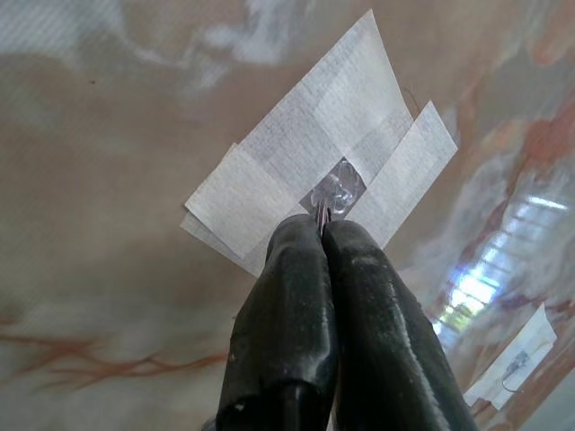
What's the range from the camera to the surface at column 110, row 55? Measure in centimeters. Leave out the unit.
9.2
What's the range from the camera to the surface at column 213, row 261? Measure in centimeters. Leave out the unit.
13.2
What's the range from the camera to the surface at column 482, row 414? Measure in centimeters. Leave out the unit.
37.2
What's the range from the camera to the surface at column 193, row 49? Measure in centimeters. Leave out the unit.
10.1
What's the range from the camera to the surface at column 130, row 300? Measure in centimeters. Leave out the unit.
12.3
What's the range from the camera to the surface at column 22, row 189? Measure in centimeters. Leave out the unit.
9.5
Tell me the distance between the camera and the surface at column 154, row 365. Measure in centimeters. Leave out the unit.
14.1
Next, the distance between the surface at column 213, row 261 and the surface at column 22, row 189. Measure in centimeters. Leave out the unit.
6.2
